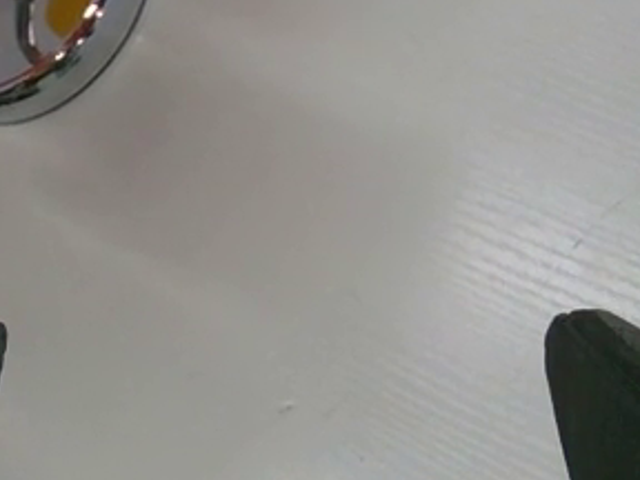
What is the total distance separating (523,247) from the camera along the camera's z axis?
0.351 metres

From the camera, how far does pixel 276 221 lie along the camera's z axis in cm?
39.5

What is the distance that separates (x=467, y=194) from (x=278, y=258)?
81 millimetres

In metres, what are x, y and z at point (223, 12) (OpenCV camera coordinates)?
(-0.044, -0.104, 0.433)

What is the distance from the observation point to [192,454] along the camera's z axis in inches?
15.15

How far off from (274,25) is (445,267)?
0.451 ft

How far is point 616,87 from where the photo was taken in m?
0.351

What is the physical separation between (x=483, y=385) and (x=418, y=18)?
0.494 ft

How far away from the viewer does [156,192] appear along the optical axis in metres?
0.423

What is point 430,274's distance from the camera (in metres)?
0.363

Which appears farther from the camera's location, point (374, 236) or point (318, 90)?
point (318, 90)

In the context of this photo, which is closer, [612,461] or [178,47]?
[612,461]

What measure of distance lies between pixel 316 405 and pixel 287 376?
0.055 feet

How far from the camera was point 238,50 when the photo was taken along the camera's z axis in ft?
1.391

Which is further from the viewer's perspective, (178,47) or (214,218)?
(178,47)

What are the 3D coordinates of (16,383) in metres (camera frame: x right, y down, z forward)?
(-0.137, 0.064, 0.429)

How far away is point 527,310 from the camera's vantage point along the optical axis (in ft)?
1.130

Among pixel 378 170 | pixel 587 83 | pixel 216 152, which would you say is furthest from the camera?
pixel 216 152

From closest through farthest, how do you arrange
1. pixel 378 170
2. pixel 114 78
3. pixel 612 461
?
pixel 612 461, pixel 378 170, pixel 114 78

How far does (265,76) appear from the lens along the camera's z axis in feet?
1.362

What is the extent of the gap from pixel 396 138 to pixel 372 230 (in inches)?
1.50

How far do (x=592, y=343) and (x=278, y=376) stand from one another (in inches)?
9.99

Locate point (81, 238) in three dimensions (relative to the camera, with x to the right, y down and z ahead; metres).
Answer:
(-0.109, -0.001, 0.434)
